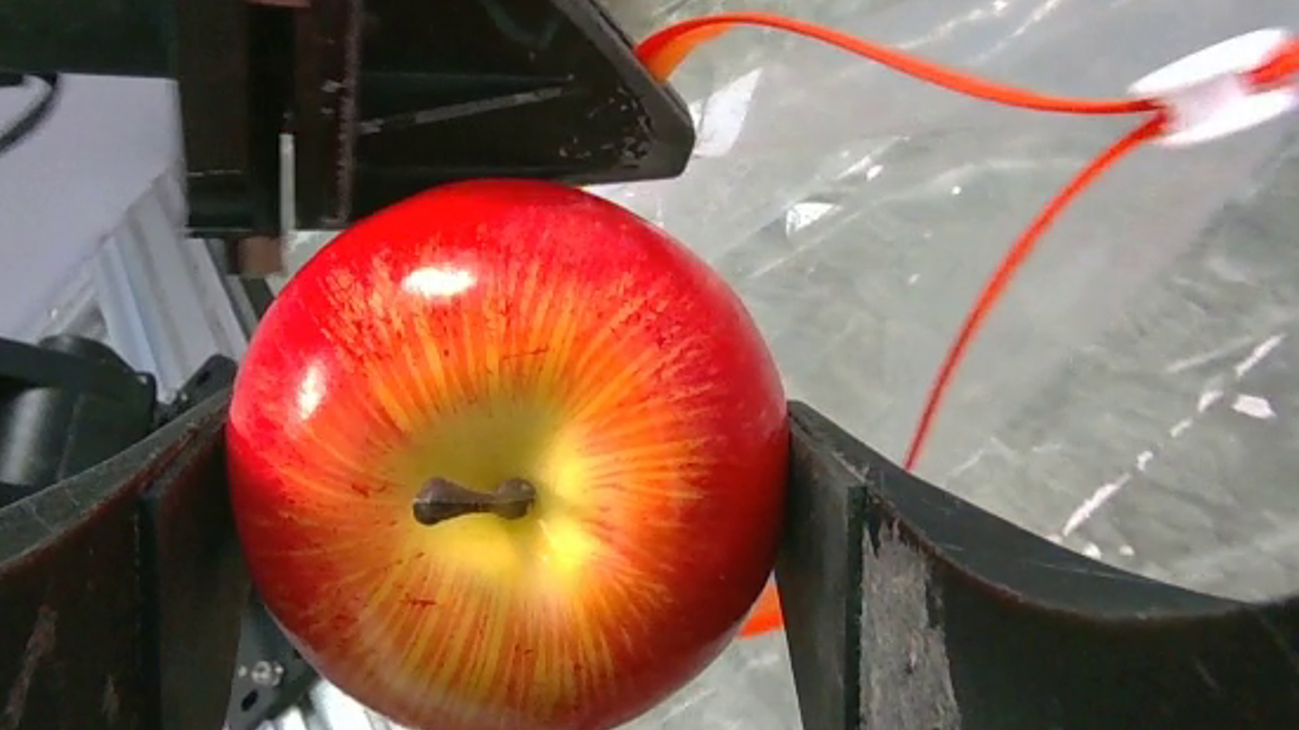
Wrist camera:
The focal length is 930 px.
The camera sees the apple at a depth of 11 cm.
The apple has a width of 7 cm.
